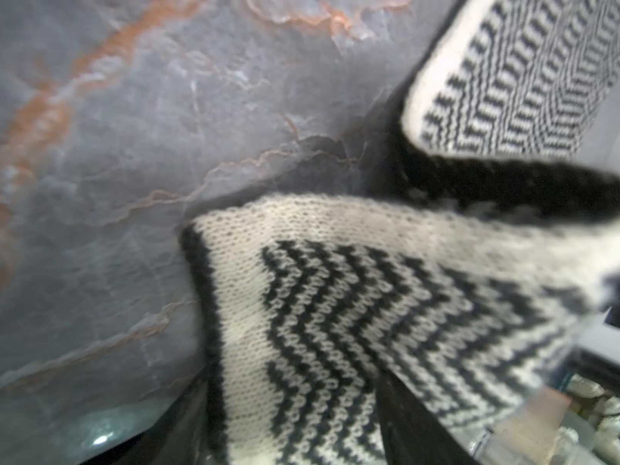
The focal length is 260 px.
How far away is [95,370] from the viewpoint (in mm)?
68

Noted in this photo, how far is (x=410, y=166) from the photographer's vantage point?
109mm

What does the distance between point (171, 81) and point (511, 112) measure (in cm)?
18.8

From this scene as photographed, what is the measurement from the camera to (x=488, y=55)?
0.130m

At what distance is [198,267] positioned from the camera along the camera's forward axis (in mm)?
74

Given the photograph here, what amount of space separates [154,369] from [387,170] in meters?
0.113

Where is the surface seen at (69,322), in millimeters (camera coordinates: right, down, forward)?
(-60, 21, 61)

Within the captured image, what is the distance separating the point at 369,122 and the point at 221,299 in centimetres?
8.1

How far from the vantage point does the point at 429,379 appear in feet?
0.300

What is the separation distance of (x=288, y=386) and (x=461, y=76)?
14.3 cm

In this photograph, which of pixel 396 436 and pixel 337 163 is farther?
pixel 337 163

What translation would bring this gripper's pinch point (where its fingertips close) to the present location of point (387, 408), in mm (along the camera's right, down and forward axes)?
(28, -5, -20)

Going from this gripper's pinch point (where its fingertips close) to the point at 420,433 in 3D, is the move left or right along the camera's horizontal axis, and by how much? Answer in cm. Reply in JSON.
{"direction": "right", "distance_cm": 3.2}

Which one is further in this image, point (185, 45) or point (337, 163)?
point (337, 163)

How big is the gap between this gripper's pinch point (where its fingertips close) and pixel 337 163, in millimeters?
77

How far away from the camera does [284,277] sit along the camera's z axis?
0.281 ft

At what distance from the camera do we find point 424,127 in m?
0.115

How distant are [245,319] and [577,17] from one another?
26.8 centimetres

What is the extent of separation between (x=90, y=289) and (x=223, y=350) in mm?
42

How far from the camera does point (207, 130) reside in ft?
0.221

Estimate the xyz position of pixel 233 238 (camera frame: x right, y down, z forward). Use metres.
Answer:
(-0.023, 0.002, 0.075)

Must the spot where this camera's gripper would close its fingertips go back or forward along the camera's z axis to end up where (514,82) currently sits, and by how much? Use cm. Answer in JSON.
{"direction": "forward", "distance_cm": 6.1}

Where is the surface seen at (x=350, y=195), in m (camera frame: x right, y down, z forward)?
(0.016, -0.014, 0.109)

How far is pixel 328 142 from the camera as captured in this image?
93mm

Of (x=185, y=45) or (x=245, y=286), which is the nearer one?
(x=185, y=45)
